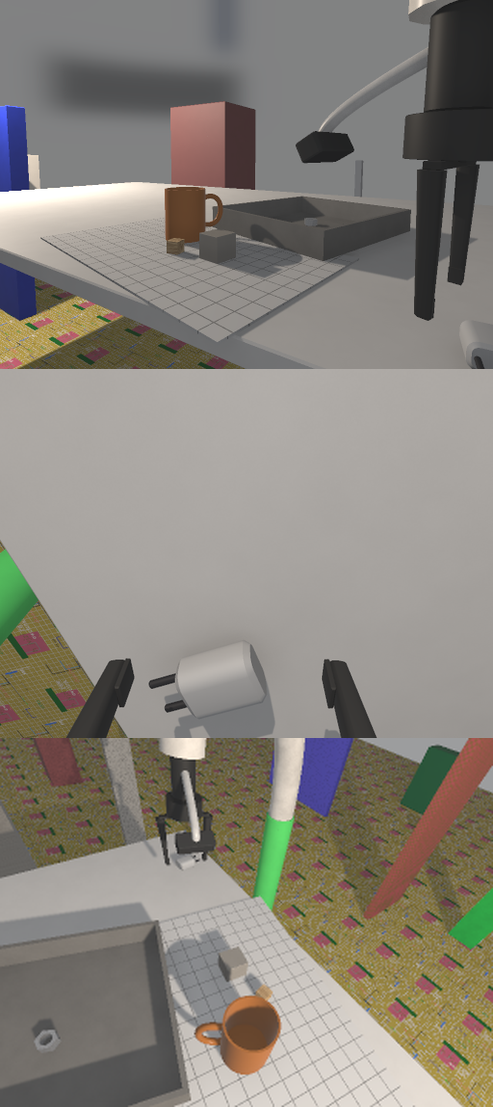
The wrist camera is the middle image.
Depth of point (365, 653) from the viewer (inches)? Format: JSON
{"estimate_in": 8.0}

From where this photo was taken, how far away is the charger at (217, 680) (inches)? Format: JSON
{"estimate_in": 7.1}

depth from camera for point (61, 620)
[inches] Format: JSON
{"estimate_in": 7.4}

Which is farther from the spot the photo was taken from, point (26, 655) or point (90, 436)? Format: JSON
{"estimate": "point (26, 655)"}

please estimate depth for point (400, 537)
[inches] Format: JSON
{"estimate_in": 6.7}

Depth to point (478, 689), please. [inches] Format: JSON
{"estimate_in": 8.5}

